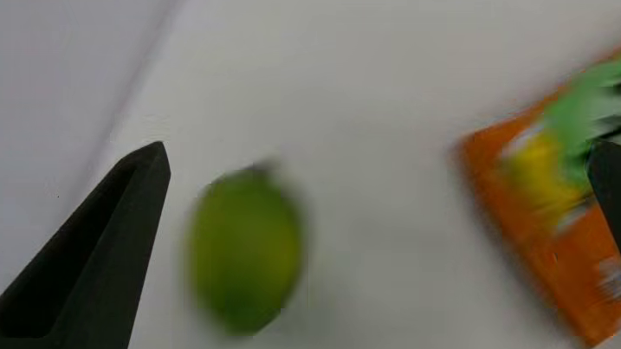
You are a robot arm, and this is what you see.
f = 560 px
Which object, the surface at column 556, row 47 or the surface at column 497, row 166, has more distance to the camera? the surface at column 556, row 47
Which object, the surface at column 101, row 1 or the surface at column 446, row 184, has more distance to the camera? the surface at column 101, row 1
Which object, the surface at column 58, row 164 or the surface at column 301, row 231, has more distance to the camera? the surface at column 58, row 164
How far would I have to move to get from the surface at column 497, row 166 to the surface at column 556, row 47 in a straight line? 3.4 in
